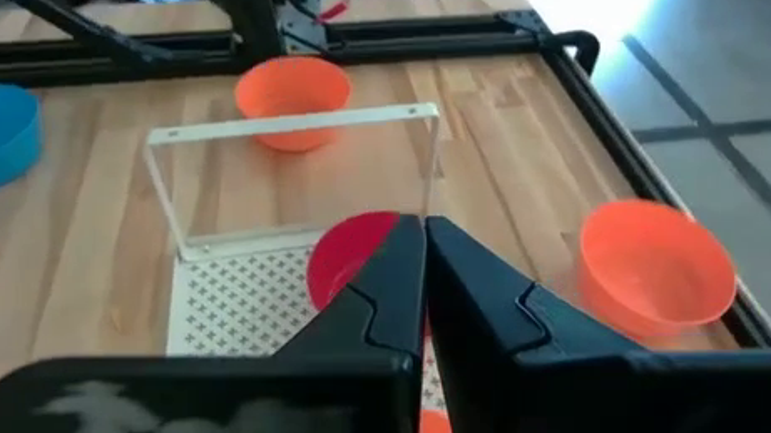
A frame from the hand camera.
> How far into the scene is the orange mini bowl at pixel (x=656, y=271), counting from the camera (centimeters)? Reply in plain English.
46.9 cm, roughly.
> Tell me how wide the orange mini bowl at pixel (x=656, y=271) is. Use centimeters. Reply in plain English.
That'd be about 12.1 cm.
